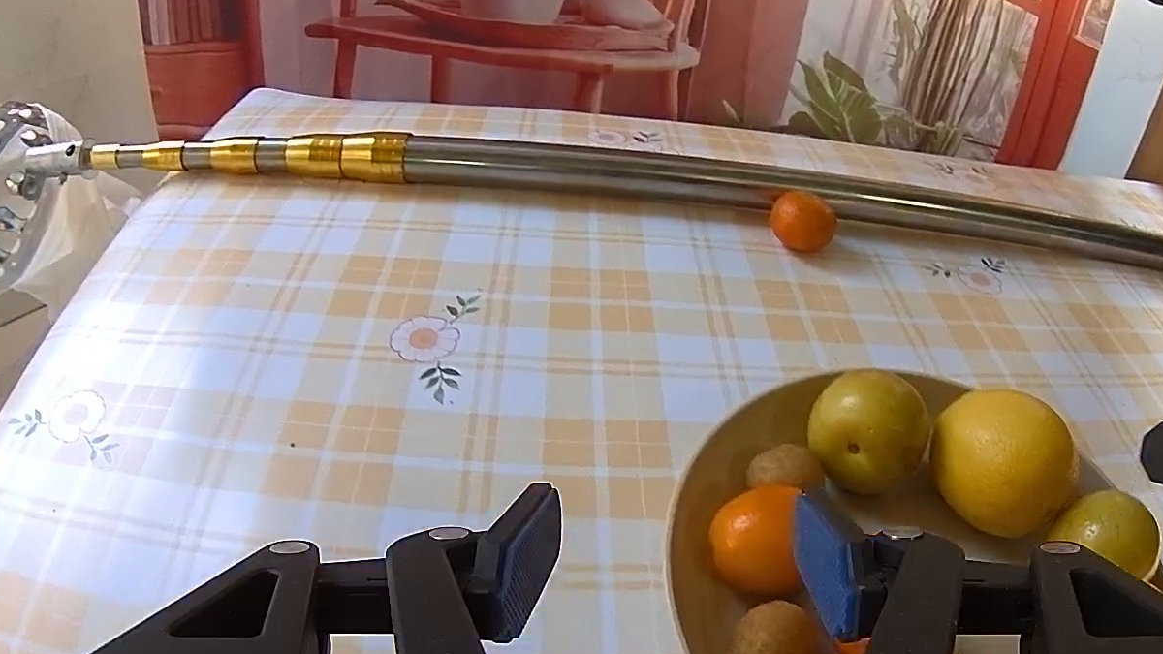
**If the lone mandarin at (x=803, y=222) were moved to the other side of the large lemon-coloured citrus at (x=1004, y=461), which way would it travel in the picture, right or left?**
right

**In a y-up frame laid over the photo, is the y component of the offset vector from the long telescopic metal pole at (x=687, y=169) toward the large lemon-coloured citrus at (x=1004, y=461) positive or negative?**
negative

**If someone looked at this image through the back of the sheet, on which side of the yellow-green fruit at (x=868, y=418) would they see the long telescopic metal pole at (x=687, y=169), right or left?**
right

**Which of the large lemon-coloured citrus at (x=1004, y=461) or the lone mandarin at (x=803, y=222) would a ball rolled straight from the camera at constant speed take longer to hit, if aimed at each in turn?**
the lone mandarin

**A laser rangefinder at the camera fires one pulse that strikes both the lone mandarin at (x=803, y=222) and the yellow-green fruit at (x=868, y=418). Does the reflection off the lone mandarin at (x=803, y=222) come back later?**
yes

**Suppose the photo is turned upside down. Does the long telescopic metal pole at (x=687, y=169) end up nearer the bottom than the yellow-green fruit at (x=868, y=418)?**
yes

